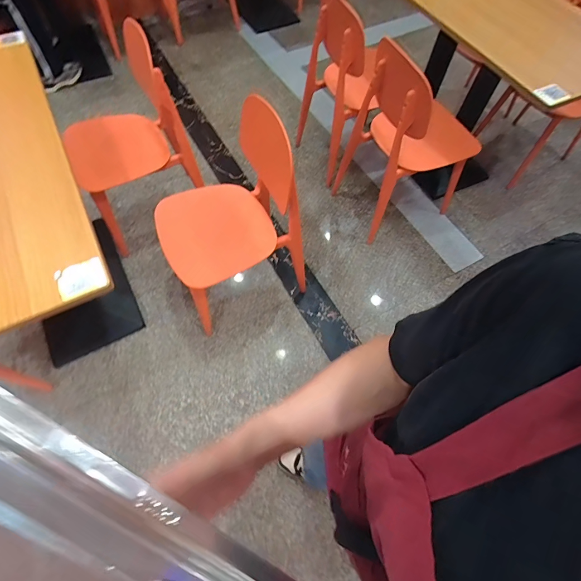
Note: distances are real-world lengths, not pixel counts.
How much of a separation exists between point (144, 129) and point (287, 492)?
1.520 m

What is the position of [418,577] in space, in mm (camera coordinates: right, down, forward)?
(81, 182, 217)

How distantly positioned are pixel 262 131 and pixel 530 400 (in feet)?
3.417

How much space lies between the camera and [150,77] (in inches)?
46.91

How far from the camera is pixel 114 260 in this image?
1.595m

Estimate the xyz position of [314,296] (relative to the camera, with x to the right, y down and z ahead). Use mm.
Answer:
(112, 28, 1610)

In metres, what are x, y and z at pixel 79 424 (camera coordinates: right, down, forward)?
(-0.825, 0.524, 1.332)

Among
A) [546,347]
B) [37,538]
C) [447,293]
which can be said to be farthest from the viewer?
[447,293]

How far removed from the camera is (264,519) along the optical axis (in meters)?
1.177

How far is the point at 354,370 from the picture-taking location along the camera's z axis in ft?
1.266

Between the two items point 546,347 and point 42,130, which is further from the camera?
point 42,130

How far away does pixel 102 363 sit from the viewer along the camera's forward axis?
1.447 m

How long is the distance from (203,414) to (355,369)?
1.138 m

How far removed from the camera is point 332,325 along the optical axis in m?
1.545

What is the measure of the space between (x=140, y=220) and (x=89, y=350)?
72.5 centimetres

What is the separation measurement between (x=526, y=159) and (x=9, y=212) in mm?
2811

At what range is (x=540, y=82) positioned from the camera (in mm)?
1276

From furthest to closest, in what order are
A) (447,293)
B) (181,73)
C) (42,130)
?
(181,73)
(447,293)
(42,130)

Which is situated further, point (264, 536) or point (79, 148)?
point (79, 148)

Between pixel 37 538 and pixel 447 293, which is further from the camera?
pixel 447 293

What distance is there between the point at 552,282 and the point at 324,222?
1.690m

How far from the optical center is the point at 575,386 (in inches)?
6.51

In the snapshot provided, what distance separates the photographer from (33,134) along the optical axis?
0.989m
